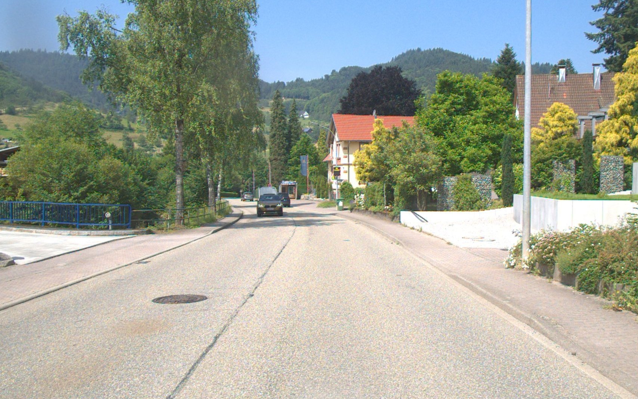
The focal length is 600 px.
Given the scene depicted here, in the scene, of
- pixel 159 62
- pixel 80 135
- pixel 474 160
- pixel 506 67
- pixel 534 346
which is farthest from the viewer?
pixel 506 67

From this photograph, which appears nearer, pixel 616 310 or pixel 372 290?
pixel 616 310

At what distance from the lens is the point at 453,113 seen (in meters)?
39.6

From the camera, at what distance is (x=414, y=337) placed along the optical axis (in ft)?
21.7

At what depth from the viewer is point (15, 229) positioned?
2387cm

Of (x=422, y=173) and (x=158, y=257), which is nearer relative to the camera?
(x=158, y=257)

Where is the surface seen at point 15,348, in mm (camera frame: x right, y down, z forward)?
(-3133, 1465, 6354)

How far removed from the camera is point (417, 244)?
18.3 m

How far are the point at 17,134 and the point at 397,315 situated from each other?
37.6 m

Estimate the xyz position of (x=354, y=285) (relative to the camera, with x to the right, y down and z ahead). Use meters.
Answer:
(0.62, 1.42, 10.41)

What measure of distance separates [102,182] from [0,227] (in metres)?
12.2

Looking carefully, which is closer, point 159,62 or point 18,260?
point 18,260

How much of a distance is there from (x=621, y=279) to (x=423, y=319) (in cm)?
272

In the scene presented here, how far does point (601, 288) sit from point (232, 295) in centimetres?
546

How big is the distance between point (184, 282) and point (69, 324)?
3404 millimetres

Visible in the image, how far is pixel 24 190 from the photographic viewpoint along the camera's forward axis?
116ft

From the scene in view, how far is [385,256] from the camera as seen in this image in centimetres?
1554

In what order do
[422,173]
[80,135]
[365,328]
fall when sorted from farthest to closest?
[80,135], [422,173], [365,328]

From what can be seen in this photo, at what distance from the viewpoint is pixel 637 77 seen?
2902 centimetres

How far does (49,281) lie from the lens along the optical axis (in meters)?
11.5

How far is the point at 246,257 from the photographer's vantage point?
50.2 feet

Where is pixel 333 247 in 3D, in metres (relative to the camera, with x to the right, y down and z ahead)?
(0.44, 1.37, 17.95)

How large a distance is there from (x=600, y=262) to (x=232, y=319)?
5.32 meters
